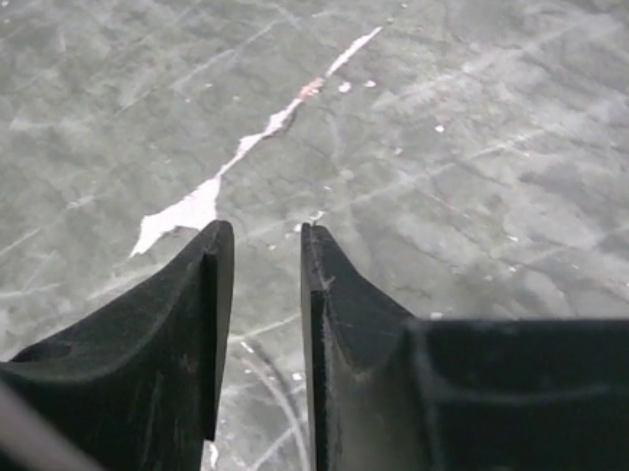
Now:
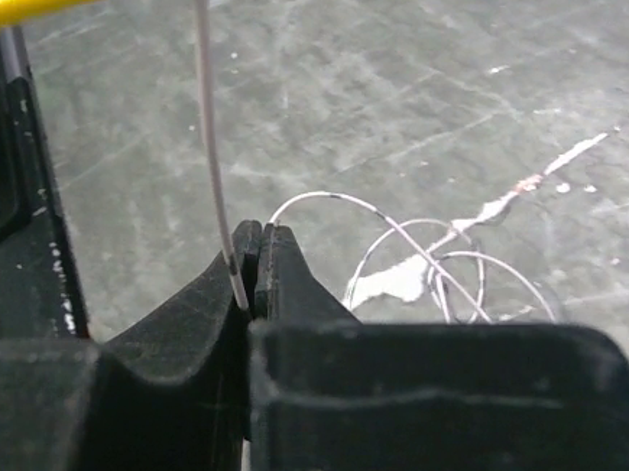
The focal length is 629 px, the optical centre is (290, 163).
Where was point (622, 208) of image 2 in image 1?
[401, 98]
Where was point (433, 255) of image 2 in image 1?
[224, 177]
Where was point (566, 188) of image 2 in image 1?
[347, 87]
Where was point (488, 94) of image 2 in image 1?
[266, 5]
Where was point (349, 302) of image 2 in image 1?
[143, 243]
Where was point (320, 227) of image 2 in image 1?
[107, 170]
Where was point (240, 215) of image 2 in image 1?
[23, 173]
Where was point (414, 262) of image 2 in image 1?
[206, 188]
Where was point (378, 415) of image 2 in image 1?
on the gripper
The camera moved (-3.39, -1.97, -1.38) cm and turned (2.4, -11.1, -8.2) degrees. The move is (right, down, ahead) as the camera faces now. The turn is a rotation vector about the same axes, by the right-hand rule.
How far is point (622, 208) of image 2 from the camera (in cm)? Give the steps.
Same point in image 1: (401, 98)
Lens distortion: small
With the camera's turn undone = (401, 98) rotated by (-2.4, 11.1, 8.2) degrees = (539, 148)
Parallax in x = 539 - 622 = -83 px
Pixels from centre = 539 - 290 = 249 px
Depth = (focal length · move right - pixels from centre · move ahead) / parallax = (629 · (-3.39) - 249 · (-1.38)) / (-83) = (-2132.31 - (-343.62)) / (-83) = -1788.69 / (-83) = 21.6 cm
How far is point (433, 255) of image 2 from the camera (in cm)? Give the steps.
Same point in image 1: (224, 177)
Lens distortion: small
With the camera's turn undone = (224, 177) rotated by (-2.4, 11.1, 8.2) degrees = (343, 203)
Parallax in x = 343 - 433 = -90 px
Pixels from centre = 343 - 290 = 53 px
Depth = (focal length · move right - pixels from centre · move ahead) / parallax = (629 · (-3.39) - 53 · (-1.38)) / (-90) = (-2132.31 - (-73.14)) / (-90) = -2059.17 / (-90) = 22.9 cm
